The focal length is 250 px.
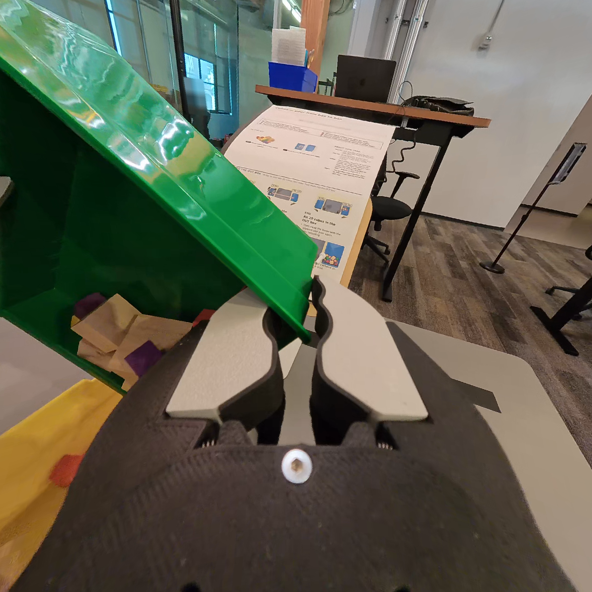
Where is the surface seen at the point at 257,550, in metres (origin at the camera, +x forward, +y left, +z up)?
(0.039, 0.006, -0.040)

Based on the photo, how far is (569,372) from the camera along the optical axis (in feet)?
5.21

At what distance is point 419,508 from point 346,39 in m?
4.41

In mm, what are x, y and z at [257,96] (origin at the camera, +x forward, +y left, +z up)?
(4106, 635, 3305)

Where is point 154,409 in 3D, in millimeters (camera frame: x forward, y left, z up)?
(63, 36, -29)

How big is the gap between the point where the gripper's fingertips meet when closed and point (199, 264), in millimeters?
108

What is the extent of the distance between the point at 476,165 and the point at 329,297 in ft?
15.63

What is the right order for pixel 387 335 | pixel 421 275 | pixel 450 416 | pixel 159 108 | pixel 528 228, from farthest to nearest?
pixel 528 228 > pixel 421 275 > pixel 159 108 > pixel 387 335 > pixel 450 416

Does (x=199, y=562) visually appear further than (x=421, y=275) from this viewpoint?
No

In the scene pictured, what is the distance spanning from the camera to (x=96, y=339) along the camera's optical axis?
228 millimetres

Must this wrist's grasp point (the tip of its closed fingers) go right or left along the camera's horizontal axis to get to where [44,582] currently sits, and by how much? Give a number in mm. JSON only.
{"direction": "left", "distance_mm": 40}

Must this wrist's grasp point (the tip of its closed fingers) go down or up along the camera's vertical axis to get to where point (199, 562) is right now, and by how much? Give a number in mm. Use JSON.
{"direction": "down", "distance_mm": 51}

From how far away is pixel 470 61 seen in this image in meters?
3.11

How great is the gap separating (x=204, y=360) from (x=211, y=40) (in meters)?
6.34

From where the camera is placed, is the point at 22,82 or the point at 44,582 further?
the point at 22,82

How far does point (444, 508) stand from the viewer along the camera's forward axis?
0.04 metres

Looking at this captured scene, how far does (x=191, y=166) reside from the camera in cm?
11.7

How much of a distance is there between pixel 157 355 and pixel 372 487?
0.22 meters

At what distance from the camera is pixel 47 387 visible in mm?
398

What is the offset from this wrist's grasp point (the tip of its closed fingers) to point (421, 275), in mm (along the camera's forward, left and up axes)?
(2274, -1225, 187)

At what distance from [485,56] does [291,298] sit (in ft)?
15.67

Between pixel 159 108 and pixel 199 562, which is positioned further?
pixel 159 108

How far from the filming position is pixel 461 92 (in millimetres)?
3275

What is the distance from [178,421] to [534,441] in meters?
0.62

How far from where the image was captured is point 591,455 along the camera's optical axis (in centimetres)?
115.5

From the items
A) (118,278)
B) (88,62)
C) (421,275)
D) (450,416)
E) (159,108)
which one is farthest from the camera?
(421,275)

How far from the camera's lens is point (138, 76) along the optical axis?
0.451 feet
